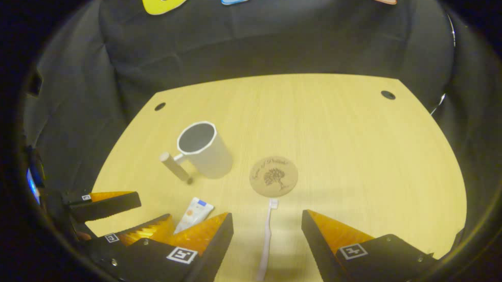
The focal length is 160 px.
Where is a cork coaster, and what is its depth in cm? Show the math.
Pixel: (275, 174)
Endpoints: (249, 176), (297, 176)
Size in the image = 297 − 249 = 48 px
Actual size ≈ 8.5 cm
Depth = focal length × actual size ÷ size in the image = 160 × 8.5 ÷ 48 = 28.3 cm
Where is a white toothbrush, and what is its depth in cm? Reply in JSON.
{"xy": [272, 201], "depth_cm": 25.3}
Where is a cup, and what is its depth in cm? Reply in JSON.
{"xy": [195, 142], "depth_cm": 28.4}
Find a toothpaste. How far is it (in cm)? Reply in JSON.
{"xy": [197, 211], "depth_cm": 23.4}
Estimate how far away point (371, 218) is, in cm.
19.4
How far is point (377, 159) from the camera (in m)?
0.269
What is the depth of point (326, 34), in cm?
41.4
